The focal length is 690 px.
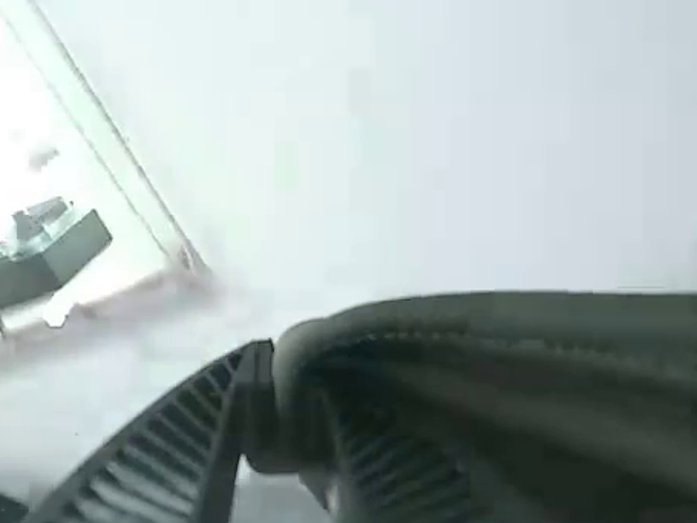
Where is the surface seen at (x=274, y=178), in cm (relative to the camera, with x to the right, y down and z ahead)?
(-6.5, -7.3, 60.2)

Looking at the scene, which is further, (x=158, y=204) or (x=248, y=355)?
(x=158, y=204)

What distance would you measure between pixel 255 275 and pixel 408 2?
0.923 feet

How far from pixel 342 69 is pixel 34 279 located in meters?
0.41

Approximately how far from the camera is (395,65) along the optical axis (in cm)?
54.0

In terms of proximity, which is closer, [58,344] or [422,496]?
[422,496]

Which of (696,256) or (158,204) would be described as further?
(158,204)

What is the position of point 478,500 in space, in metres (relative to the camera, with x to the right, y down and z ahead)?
(0.016, 0.030, 0.090)

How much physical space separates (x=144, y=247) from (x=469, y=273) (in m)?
0.32

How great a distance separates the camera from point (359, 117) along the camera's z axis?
0.56 metres

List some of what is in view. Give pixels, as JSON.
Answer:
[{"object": "dark shirt", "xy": [569, 362]}]

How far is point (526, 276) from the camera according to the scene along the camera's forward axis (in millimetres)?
596

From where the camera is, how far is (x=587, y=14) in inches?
19.70

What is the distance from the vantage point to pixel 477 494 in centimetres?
9.1

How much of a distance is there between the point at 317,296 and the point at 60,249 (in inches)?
10.86

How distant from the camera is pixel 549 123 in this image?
1.752 ft

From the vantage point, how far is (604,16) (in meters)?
0.50

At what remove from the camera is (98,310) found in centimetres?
71.2
